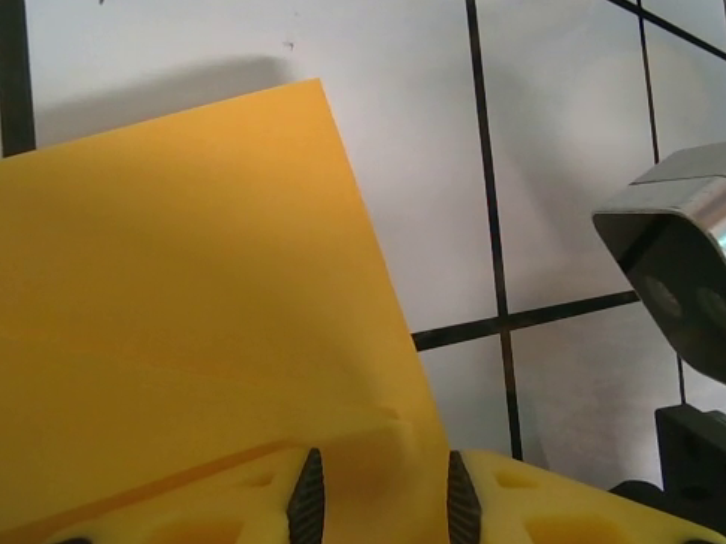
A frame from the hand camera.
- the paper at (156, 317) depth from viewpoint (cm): 9
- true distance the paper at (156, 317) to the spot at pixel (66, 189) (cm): 2
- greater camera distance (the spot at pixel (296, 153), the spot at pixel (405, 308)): spot at pixel (405, 308)
